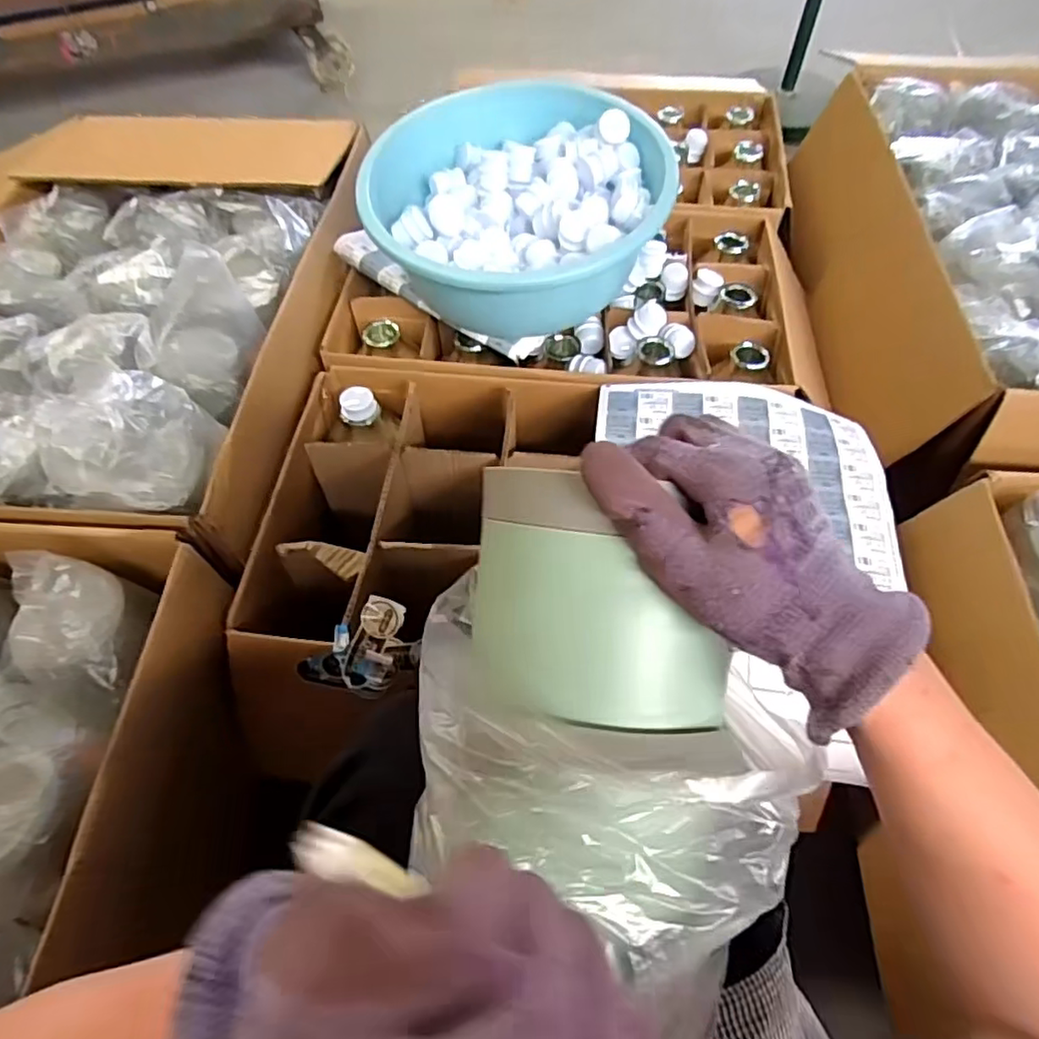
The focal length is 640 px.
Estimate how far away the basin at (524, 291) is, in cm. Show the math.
Endpoints: (355, 201), (676, 201)
Real span ≈ 40.0 cm
Span in the image = 676 - 355 = 321 px
Distance from the camera = focal length × real span / span in the image = 640 × 40.0 / 321 = 79.8 cm
